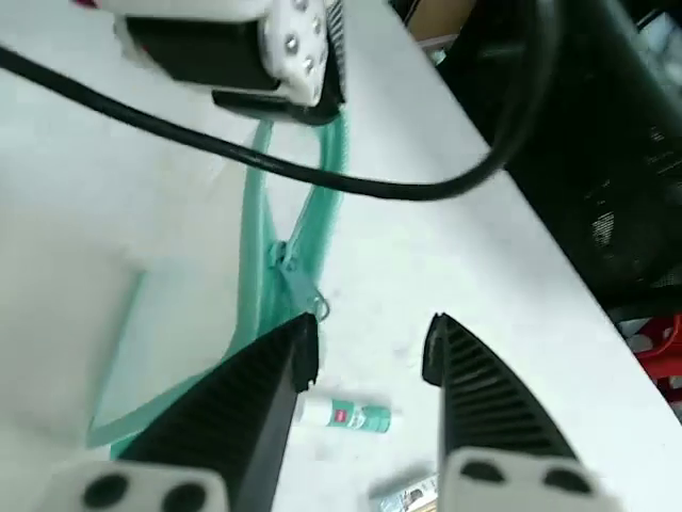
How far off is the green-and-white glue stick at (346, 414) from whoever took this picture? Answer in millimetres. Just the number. 348
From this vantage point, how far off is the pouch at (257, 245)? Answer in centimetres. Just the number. 16.0
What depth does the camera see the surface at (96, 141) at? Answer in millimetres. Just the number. 353
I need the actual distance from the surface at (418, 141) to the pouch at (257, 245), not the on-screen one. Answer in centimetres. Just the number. 36.4
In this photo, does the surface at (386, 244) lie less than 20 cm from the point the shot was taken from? No.
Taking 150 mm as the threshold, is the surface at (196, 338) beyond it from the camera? Yes.
